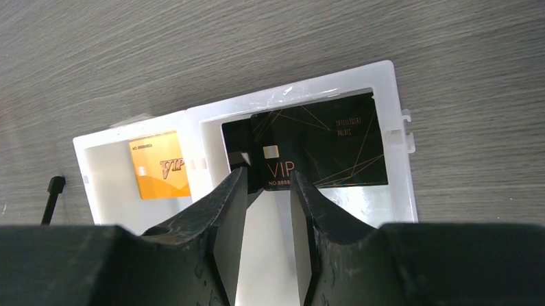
**Question:** If a robot asked for the leftmost of the black VIP card seen at (317, 138) and the orange VIP card seen at (155, 150) picked the black VIP card seen at (317, 138), did it make a mistake?
**Answer:** yes

**Question:** Suppose the lens faces south horizontally: is the orange VIP card seen at (155, 150) more to the west or east of the image centre?
**Answer:** east

